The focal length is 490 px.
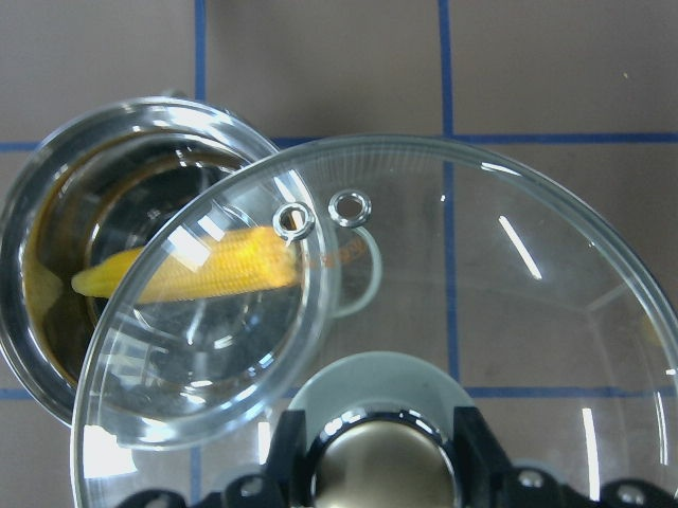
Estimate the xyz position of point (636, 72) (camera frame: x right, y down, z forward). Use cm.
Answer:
(28.1, -17.3, 47.1)

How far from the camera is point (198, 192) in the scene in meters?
0.421

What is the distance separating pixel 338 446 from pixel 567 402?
14.95 inches

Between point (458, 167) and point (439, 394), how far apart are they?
0.099 metres

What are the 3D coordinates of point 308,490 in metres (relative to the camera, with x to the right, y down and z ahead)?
(-0.010, 0.064, 0.131)

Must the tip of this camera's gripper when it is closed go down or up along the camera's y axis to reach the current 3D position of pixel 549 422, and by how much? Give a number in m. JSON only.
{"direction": "down", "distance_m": 0.100}

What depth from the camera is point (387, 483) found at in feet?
0.419

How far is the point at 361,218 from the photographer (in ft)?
0.765

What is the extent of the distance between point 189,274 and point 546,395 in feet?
1.210

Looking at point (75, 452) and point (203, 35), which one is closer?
point (75, 452)

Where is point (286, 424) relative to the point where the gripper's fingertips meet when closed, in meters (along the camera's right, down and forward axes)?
(-0.028, -0.009, -0.016)

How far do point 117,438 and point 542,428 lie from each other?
0.384 metres

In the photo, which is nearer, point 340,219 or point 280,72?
point 340,219

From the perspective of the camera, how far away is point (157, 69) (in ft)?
1.573

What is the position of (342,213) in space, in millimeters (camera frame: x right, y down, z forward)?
(-1, -18, 235)

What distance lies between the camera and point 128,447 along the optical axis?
20.8 cm

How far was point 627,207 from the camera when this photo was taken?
0.466 meters

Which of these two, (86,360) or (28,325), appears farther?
(28,325)

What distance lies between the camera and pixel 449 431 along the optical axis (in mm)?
143

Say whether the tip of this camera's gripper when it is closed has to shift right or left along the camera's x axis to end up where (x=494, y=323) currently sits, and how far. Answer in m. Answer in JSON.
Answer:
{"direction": "right", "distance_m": 0.128}

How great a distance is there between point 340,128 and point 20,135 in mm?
316

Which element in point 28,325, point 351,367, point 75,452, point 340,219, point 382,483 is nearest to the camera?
point 382,483

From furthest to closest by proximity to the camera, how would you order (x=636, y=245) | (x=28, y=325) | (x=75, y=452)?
(x=636, y=245), (x=28, y=325), (x=75, y=452)

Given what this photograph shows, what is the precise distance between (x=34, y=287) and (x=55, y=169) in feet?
0.295

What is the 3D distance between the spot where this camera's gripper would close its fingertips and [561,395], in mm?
349

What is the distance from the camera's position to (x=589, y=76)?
472 mm

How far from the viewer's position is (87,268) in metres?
0.404
